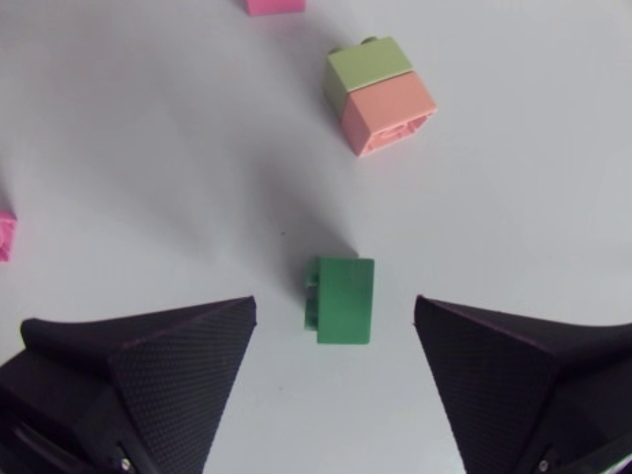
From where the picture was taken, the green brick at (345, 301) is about 10.6 cm away.
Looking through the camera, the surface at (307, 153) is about 13.8 cm away.
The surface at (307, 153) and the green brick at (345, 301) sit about 7.0 cm from each other.
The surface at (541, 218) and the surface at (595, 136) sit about 9.3 cm from each other.
